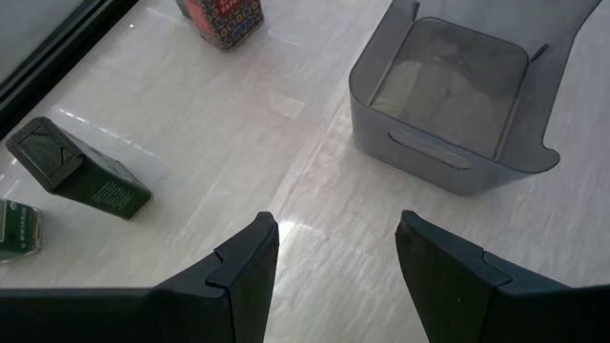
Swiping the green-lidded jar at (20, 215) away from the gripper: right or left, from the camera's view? left
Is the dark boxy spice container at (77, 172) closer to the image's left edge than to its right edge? yes
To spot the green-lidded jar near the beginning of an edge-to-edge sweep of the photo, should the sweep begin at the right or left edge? left
